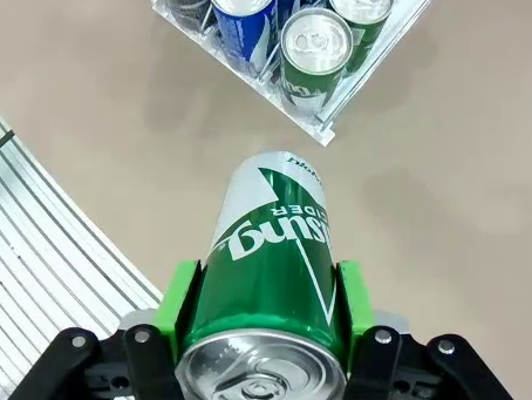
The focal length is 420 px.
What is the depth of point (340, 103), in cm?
42.1
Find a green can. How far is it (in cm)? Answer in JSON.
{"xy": [264, 340], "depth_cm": 9.4}
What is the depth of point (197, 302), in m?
0.121
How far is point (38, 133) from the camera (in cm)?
44.4
